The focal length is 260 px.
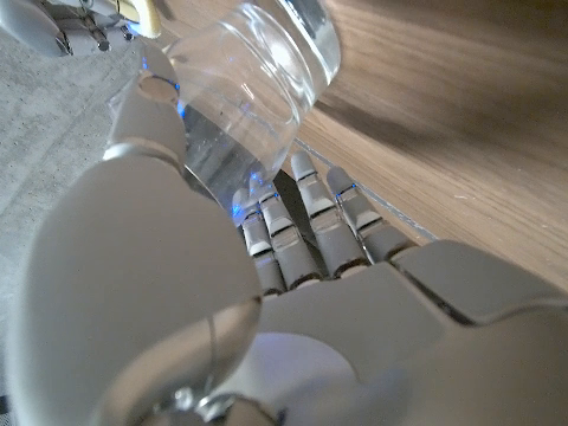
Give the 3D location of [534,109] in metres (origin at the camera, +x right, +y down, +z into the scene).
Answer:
(0.088, -0.033, 0.099)

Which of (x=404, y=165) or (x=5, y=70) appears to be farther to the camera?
(x=5, y=70)

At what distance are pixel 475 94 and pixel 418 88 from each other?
25mm

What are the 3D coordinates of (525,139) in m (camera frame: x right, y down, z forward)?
(0.095, -0.027, 0.111)

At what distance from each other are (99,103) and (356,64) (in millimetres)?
930

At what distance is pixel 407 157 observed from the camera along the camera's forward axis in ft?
0.616

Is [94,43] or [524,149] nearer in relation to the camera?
[524,149]

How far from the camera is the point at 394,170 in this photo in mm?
216

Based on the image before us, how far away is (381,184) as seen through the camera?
25.8 cm

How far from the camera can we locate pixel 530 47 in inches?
3.37

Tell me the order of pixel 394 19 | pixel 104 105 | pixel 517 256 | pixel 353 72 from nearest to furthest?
1. pixel 394 19
2. pixel 353 72
3. pixel 517 256
4. pixel 104 105

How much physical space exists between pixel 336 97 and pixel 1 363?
1.623 metres

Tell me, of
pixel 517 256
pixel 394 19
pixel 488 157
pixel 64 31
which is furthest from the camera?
pixel 64 31

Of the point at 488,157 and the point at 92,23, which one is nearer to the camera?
the point at 488,157

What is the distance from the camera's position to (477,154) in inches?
5.37

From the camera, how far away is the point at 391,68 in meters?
0.133

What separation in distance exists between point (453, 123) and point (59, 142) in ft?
3.352

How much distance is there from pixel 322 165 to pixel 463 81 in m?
0.248

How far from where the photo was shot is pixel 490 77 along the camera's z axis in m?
0.102

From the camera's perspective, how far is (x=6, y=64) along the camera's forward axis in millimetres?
620

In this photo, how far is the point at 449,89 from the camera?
118 millimetres

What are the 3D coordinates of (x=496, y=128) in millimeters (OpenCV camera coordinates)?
(88, -32, 116)

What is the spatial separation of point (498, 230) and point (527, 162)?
0.230 feet
